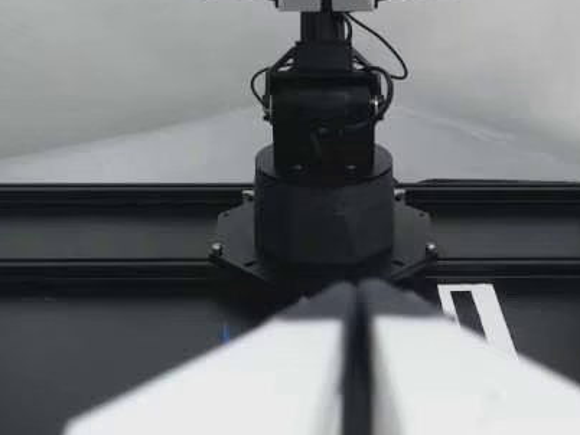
Estimate how far from the lens point (523, 199) is. Answer in a sentence.
Answer:
The estimated depth of point (523, 199) from the camera is 88 centimetres.
Estimate how far from the lens point (530, 182) is. Answer in a sentence.
Answer:
The estimated depth of point (530, 182) from the camera is 91 centimetres.
Estimate how far from the lens point (452, 257) is. Answer in a sentence.
Answer:
The estimated depth of point (452, 257) from the camera is 76 centimetres.
Estimate how far from the lens point (231, 128) is. Answer in a sentence.
Answer:
The estimated depth of point (231, 128) from the camera is 106 centimetres.
Estimate how far from the lens point (56, 342) is. Answer in a sentence.
Answer:
The estimated depth of point (56, 342) from the camera is 69 centimetres.
Estimate how far from the lens point (192, 306) is. Answer in a sentence.
Answer:
The estimated depth of point (192, 306) from the camera is 73 centimetres.
Compute the depth of point (103, 297) in camera coordinates. Answer in a sentence.
Answer:
Relative to the camera, point (103, 297) sits at a depth of 74 centimetres.
